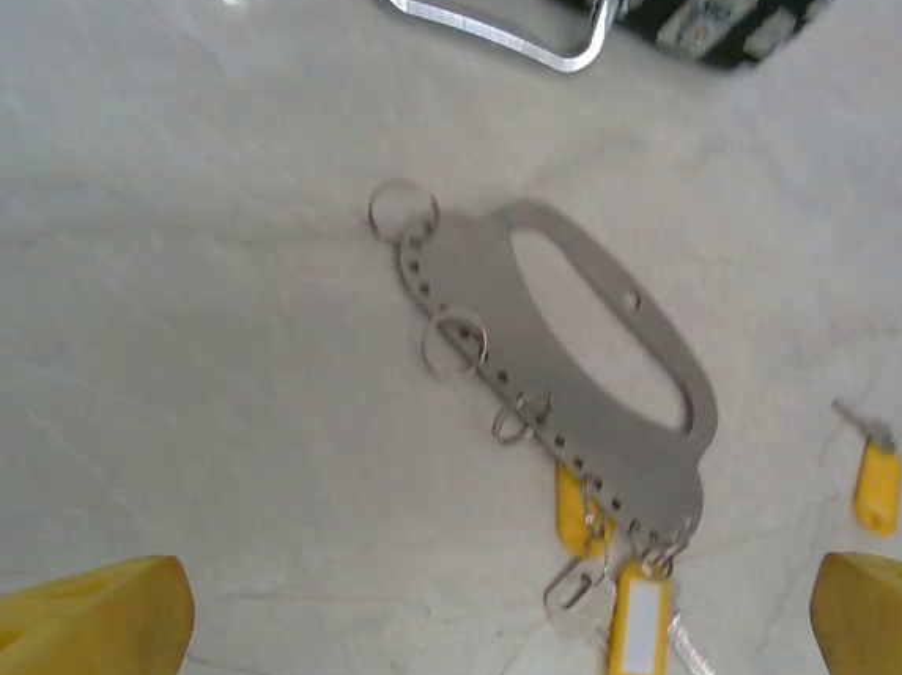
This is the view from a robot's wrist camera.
Input: Keeping the metal handle near (432, 8) where it is, which way must the small key near (879, 475) be moved to reach it, right or left?
A: right
B: left
Output: B
Input: Should the small key near (879, 475) go down or up in the frame in order to reach the metal handle near (432, 8)?
A: down
B: up
Output: B
